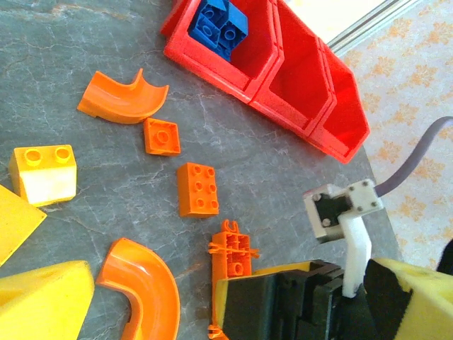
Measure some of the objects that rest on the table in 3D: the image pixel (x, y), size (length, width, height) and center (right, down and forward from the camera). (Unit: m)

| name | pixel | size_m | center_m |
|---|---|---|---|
| orange curved track piece | [107, 98] | [0.064, 0.062, 0.019] | [-0.090, -0.064, 0.249] |
| orange toy connector | [197, 187] | [0.049, 0.032, 0.023] | [-0.028, 0.021, 0.262] |

